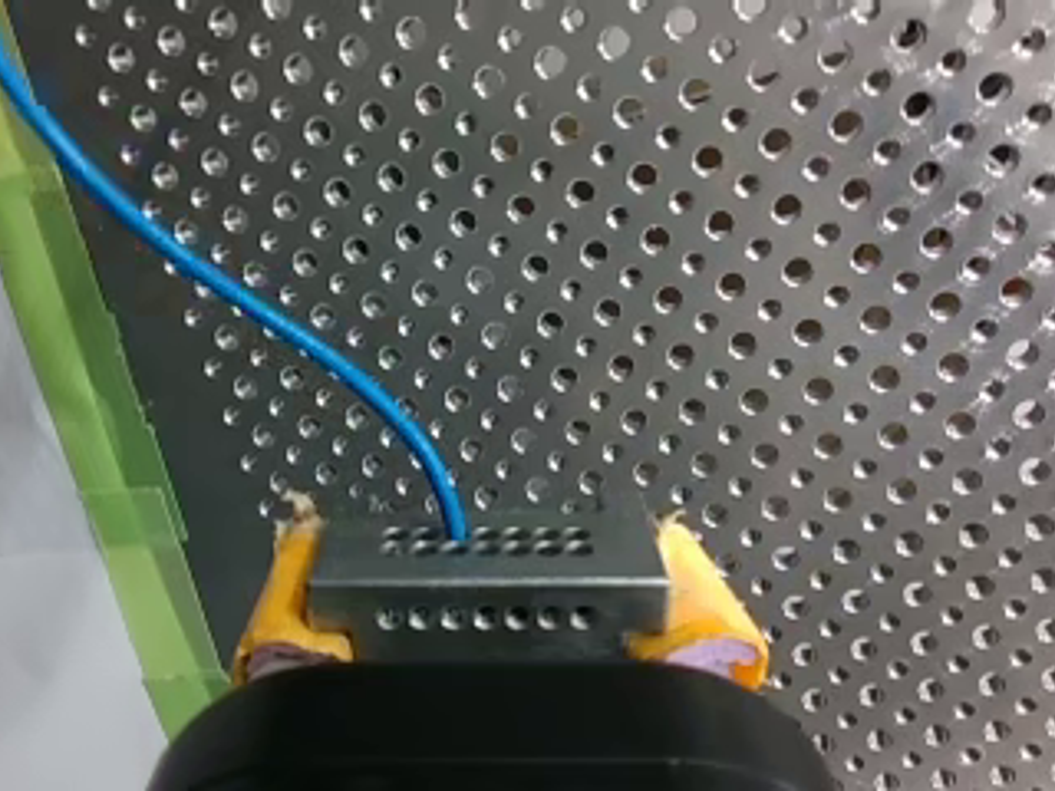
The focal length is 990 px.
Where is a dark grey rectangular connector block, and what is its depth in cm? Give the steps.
Pixel: (535, 591)
Edges: (310, 596), (662, 578)
Size in pixels = √((662 - 310)² + (596 - 578)²) = 352 px
Real size ≈ 3.9 cm
Distance from the camera = focal length × real size / size in pixels = 990 × 3.9 / 352 = 11.0 cm
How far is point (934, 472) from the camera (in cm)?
32.7
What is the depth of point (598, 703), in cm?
8.2
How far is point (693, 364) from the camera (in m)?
0.331
